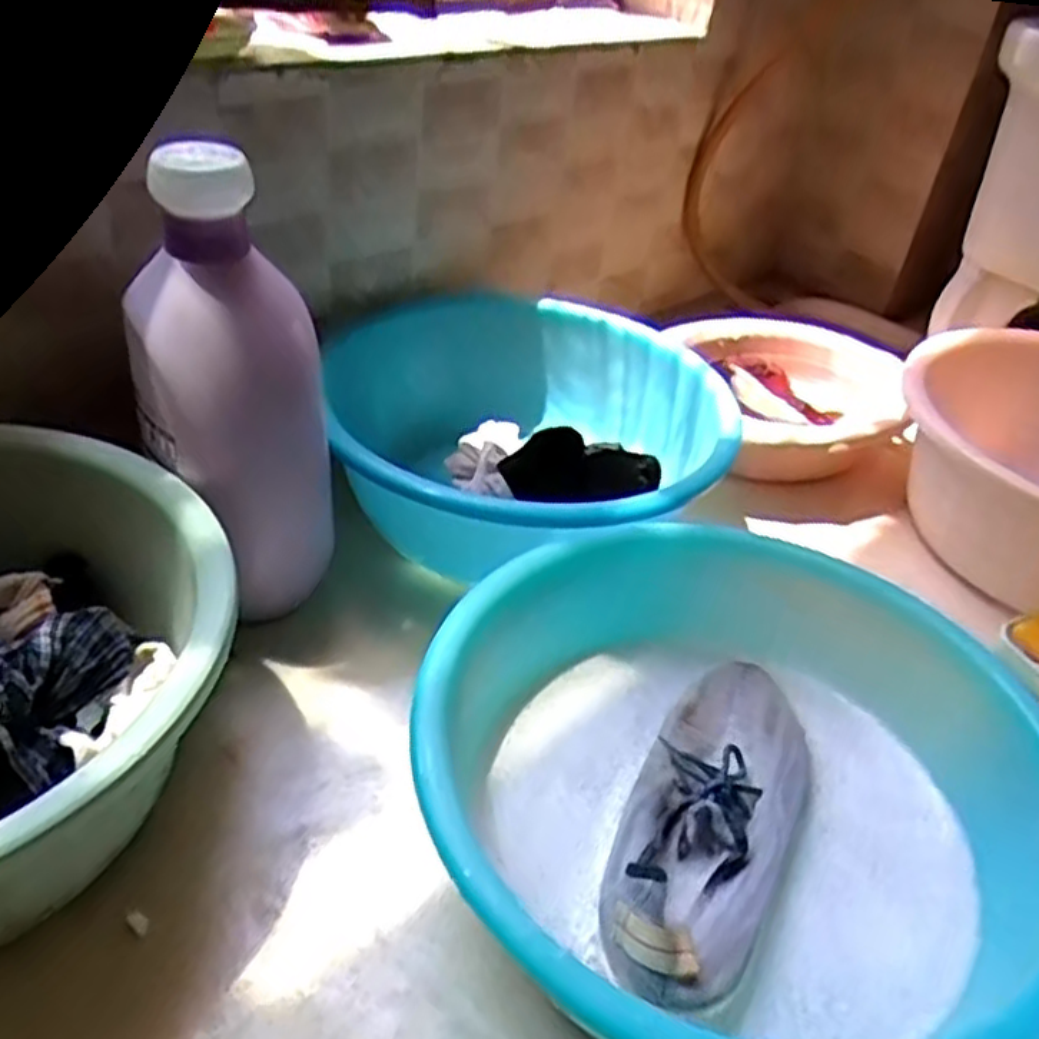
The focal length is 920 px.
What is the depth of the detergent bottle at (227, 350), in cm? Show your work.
Endpoints: (194, 139), (260, 619)
Physical span ~ 34.1 cm
Span in the image = sqrt((260 - 194)**2 + (619 - 139)**2) = 485 px
Distance from the camera = focal length * physical span / span in the image = 920 * 34.1 / 485 = 64.7 cm
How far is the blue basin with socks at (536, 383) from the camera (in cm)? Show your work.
Endpoints: (327, 435), (741, 435)
Physical span ~ 38.2 cm
Span in the image = 741 - 327 = 414 px
Distance from the camera = focal length * physical span / span in the image = 920 * 38.2 / 414 = 84.9 cm
